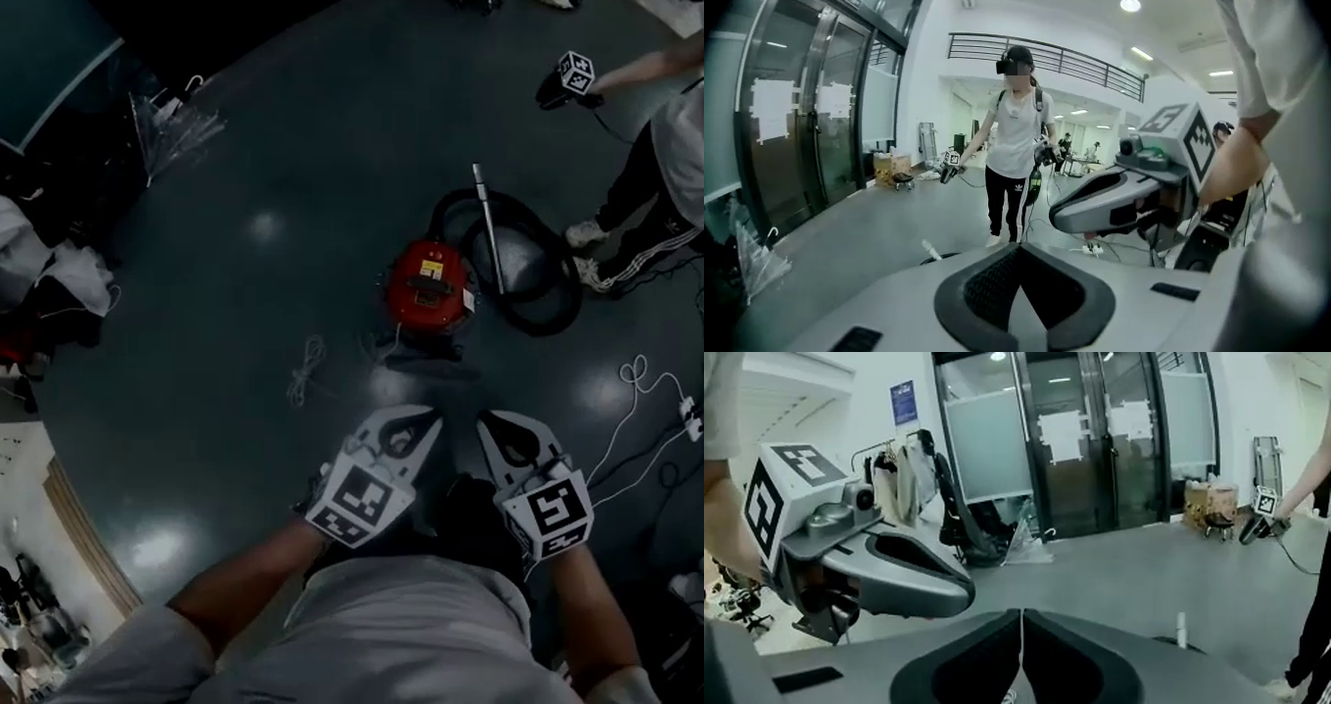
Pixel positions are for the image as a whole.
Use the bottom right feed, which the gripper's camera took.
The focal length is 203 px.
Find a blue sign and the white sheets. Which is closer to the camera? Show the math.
Blue sign: pixel (902, 403), depth ≈ 190.8 cm
White sheets: pixel (1057, 432), depth ≈ 222.6 cm
Depths: 190.8 < 222.6
Answer: blue sign
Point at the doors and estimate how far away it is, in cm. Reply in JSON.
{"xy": [1064, 468], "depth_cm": 233.4}
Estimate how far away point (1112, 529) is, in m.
2.49
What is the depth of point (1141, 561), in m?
1.74
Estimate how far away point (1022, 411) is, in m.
2.17
